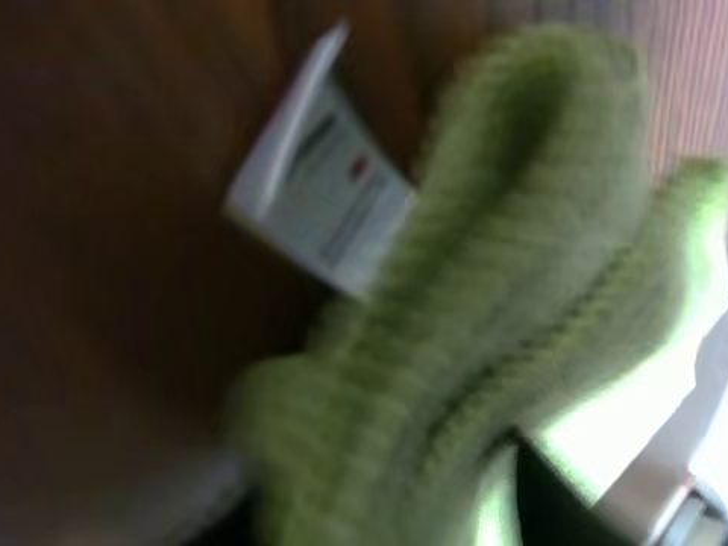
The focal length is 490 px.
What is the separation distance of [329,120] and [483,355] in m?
0.040

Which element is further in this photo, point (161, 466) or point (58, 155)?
point (161, 466)

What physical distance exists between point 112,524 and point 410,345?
0.057m

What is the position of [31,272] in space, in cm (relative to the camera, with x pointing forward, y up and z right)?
(5.7, 0.0, -3.6)

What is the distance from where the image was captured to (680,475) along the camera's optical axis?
850mm

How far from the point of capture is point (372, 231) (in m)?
0.086

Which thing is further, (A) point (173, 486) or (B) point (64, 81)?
(A) point (173, 486)

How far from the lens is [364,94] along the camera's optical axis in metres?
0.072

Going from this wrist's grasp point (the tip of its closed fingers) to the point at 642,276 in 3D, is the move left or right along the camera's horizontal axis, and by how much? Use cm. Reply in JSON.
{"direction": "right", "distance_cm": 3.9}

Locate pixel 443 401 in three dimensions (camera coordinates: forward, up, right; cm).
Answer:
(6.7, -1.8, 1.1)

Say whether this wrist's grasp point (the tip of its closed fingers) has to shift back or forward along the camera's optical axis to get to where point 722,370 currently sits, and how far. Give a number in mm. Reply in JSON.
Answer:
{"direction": "forward", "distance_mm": 467}

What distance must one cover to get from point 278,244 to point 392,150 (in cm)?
2.4

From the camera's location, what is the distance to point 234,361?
81mm

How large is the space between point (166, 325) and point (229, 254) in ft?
0.043

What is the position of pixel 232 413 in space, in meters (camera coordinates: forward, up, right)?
(0.086, -0.024, -0.022)

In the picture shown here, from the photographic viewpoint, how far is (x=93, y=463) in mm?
74

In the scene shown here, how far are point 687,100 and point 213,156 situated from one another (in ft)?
0.494

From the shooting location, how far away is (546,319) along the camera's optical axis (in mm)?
72

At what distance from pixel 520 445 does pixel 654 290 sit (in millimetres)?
35

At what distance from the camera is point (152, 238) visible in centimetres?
6.4

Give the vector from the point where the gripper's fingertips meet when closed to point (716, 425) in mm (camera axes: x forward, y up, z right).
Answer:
(727, -240, 625)

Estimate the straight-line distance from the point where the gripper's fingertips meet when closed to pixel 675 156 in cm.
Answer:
13.8

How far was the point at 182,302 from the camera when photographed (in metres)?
0.071

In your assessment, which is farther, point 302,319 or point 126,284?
point 302,319

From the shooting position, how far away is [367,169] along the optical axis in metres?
0.079
